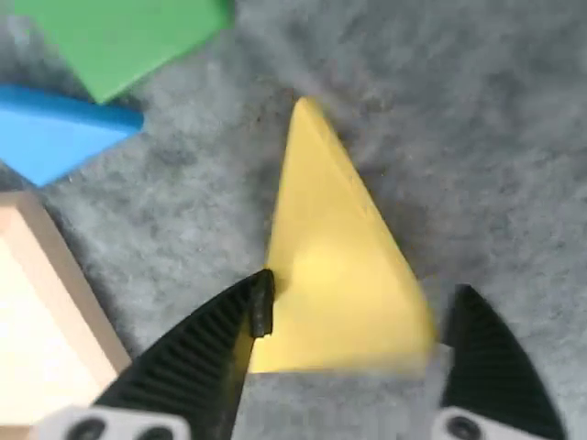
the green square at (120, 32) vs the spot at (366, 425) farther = spot at (366, 425)
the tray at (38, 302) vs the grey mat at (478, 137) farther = tray
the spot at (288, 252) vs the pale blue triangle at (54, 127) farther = spot at (288, 252)
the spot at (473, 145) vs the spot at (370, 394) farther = spot at (370, 394)
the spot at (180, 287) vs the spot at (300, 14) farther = spot at (180, 287)
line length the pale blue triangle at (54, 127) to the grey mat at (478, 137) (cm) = 9
